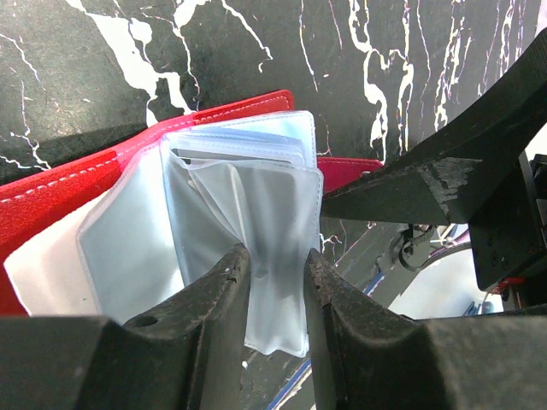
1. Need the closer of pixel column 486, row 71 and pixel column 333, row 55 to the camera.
pixel column 333, row 55
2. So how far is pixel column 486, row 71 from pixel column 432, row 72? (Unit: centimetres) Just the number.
13.7
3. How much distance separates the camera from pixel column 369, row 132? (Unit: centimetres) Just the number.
25.5
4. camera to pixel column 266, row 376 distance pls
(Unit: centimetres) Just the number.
25.5
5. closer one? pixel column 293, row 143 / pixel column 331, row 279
pixel column 331, row 279
